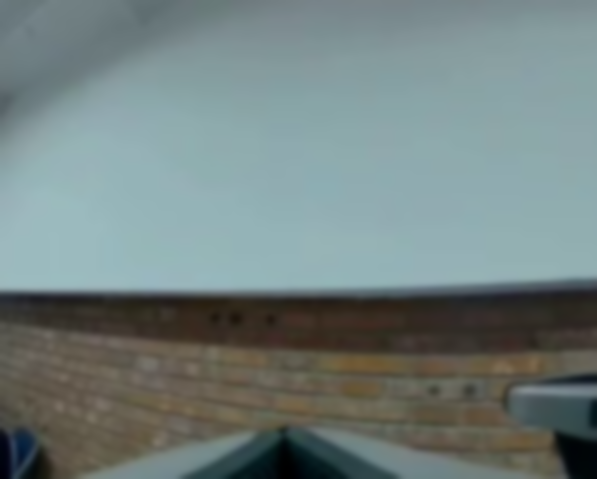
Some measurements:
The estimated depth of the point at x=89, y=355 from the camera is 117.0 centimetres.
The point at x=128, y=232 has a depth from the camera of 113.8 centimetres.
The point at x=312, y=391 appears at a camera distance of 86.5 centimetres.
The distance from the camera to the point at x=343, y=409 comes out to 82.0 centimetres.
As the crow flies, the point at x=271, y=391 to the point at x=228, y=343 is 20.3 centimetres.
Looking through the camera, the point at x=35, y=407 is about 116.7 centimetres away.
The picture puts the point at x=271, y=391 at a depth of 90.0 centimetres.
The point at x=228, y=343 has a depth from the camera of 100.0 centimetres.
